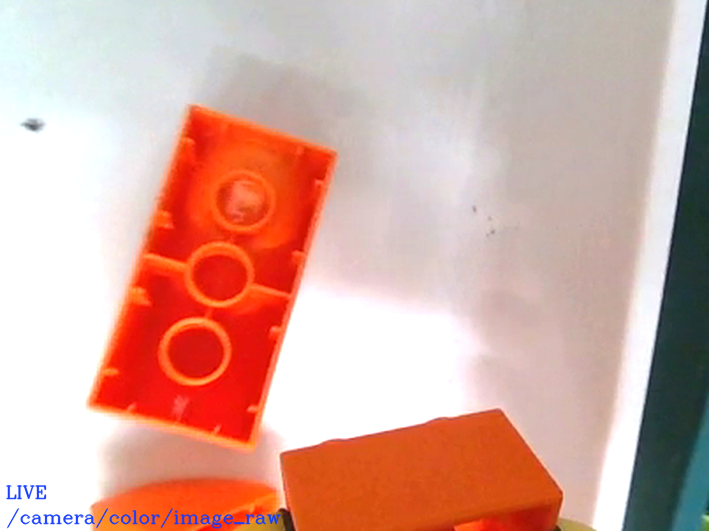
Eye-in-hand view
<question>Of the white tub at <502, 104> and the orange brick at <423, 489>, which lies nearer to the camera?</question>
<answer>The orange brick.</answer>
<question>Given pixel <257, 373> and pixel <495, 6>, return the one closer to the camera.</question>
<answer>Pixel <257, 373>.</answer>
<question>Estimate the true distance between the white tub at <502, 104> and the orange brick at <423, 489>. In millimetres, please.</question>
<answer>108mm.</answer>
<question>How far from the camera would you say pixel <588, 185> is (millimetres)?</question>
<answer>164mm.</answer>
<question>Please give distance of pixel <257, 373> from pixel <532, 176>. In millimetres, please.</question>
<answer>80mm.</answer>
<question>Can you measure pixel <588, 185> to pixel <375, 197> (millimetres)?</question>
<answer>52mm.</answer>
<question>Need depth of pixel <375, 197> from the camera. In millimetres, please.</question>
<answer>164mm.</answer>
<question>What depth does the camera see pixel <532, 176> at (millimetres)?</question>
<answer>163mm.</answer>
